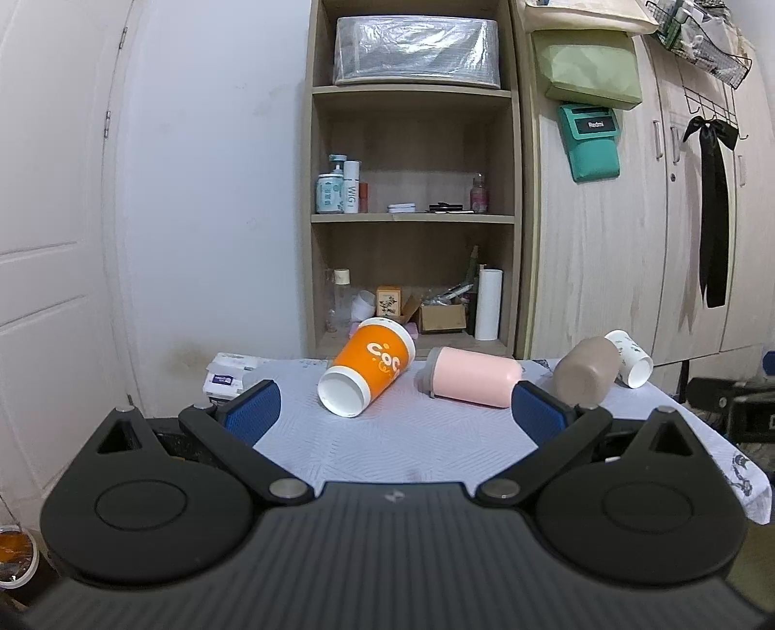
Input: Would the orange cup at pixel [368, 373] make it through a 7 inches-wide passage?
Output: yes
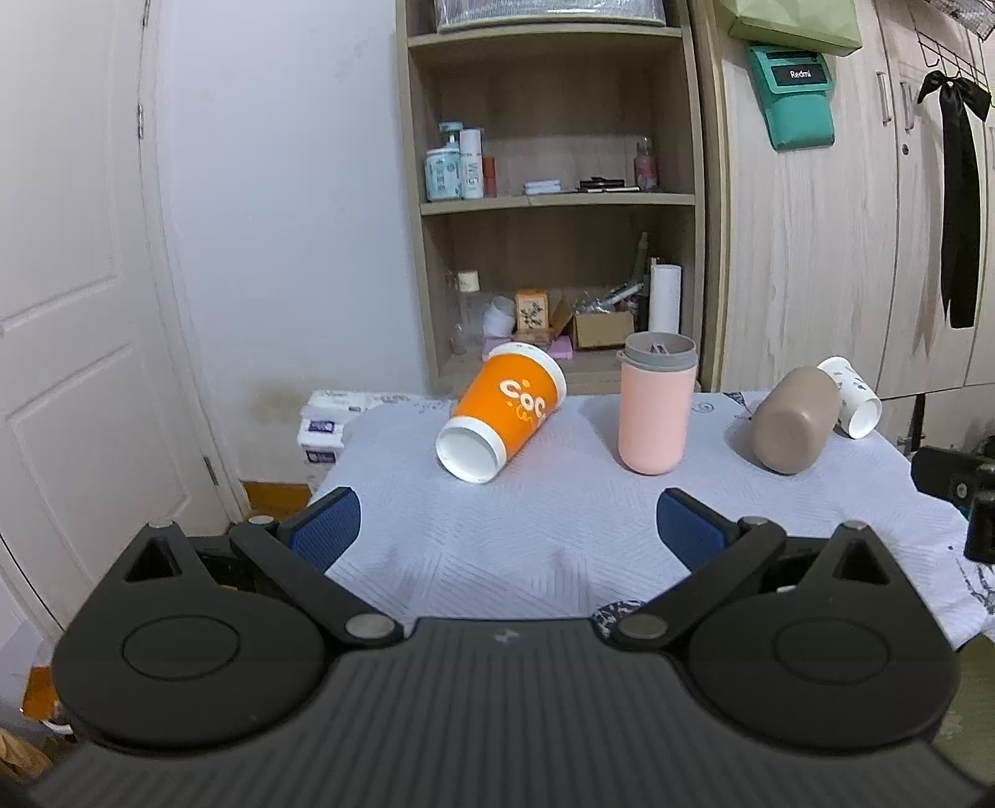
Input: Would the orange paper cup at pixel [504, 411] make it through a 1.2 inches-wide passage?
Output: no
